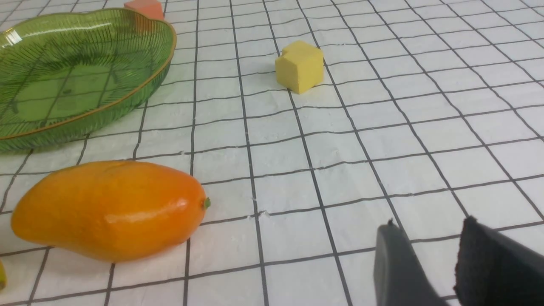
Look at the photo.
- Depth of the surface at column 78, row 103 from the viewer?
- Approx. 15.4 in
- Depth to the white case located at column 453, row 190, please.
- White case not found
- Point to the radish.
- Not in frame
- how far away is the mango located at column 110, row 211 from the camera in this shot
- Approx. 8.4 in
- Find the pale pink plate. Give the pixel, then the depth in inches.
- Can't see any pale pink plate
